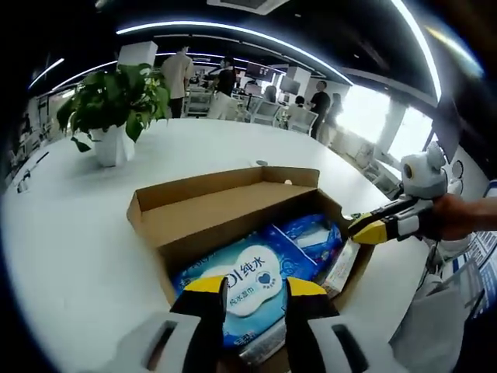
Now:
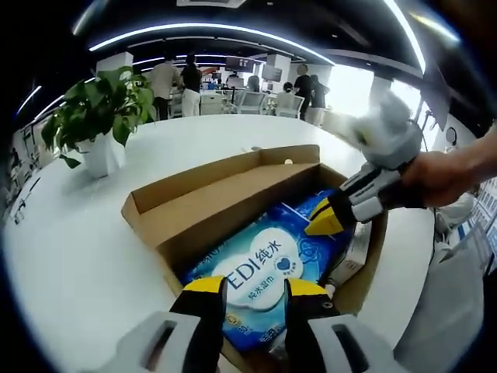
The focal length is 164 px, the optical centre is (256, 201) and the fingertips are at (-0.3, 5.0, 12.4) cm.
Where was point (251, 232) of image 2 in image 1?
[240, 247]
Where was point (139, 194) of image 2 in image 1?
[143, 193]
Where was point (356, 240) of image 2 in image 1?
[338, 267]
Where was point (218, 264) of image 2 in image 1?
[206, 271]
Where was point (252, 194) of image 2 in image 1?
[253, 211]
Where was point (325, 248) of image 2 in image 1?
[306, 270]
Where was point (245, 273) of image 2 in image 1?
[229, 281]
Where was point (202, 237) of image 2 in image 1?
[197, 244]
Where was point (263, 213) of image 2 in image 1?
[254, 231]
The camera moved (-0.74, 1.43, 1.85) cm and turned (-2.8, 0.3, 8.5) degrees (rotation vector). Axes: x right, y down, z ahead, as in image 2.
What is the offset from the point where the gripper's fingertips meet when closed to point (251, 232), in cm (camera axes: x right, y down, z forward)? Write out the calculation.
Same point in image 1: (240, 247)
Lens distortion: small
Without the rotation = (240, 247) rotated by (2.8, -0.3, -8.5) degrees = (246, 240)
Disparity in y = 240 - 232 = 8 px, too small to triangulate
Depth by eye ~ 19.6 cm
Right of the camera = (x - centre x) * depth / focal length = (251 - 256) * 19.6 / 164 = -0.6 cm
Down from the camera = (y - centre y) * depth / focal length = (232 - 201) * 19.6 / 164 = 3.7 cm
From the fingertips = (right, down, depth) - fingertips = (-0.6, 3.7, 19.6) - (-0.3, 5.0, 12.4) = (-0.3, -1.3, 7.2) cm
If I closed now, would that point be between the fingertips? no
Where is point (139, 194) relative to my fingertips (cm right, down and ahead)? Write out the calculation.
Same point in image 1: (143, 193)
Lens distortion: too large to triangulate
Depth by eye ~ 21.0 cm
Right of the camera ~ -18.4 cm
Down from the camera ~ -1.1 cm
From the fingertips = (right, down, depth) - fingertips = (-18.4, -1.1, 21.0) - (-0.3, 5.0, 12.4) = (-18.1, -6.1, 8.6) cm
If I closed now, would that point be between the fingertips? no
